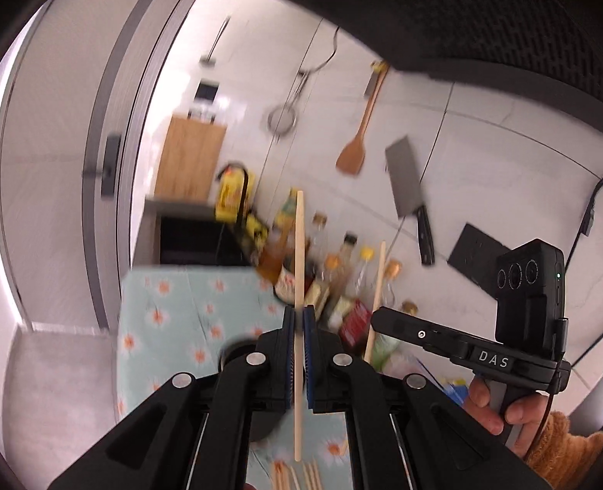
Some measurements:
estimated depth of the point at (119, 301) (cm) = 103
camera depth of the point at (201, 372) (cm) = 36
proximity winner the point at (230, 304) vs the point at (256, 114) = point at (230, 304)
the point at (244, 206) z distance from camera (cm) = 101
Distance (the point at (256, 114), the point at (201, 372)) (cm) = 101
